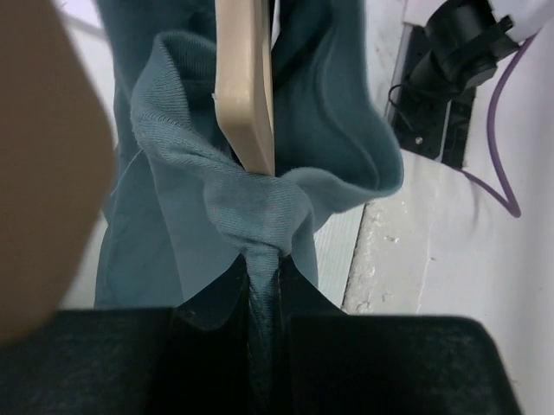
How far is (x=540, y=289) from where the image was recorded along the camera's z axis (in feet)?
1.430

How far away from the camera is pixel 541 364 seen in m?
0.414

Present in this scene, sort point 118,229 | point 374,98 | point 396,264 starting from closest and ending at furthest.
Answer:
point 118,229 < point 396,264 < point 374,98

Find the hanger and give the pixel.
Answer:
[247,78]

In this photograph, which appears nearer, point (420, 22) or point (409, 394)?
point (409, 394)

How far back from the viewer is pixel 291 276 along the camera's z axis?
4.08 inches

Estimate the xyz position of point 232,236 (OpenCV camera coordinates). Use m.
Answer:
(-0.017, 0.009, 0.117)

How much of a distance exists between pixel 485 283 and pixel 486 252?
0.129 ft

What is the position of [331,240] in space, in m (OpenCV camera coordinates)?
(0.060, 0.037, 0.409)

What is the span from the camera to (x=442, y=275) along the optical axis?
0.419 meters

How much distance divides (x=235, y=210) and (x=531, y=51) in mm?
629

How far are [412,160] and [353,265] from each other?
6.48 inches

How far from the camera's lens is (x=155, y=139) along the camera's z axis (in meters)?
0.111

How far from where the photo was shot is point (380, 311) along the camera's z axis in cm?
39.9

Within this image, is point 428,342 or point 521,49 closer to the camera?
point 428,342

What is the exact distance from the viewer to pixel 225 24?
2.63 inches

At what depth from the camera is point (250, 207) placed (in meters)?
0.114

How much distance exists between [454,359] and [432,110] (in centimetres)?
48.6
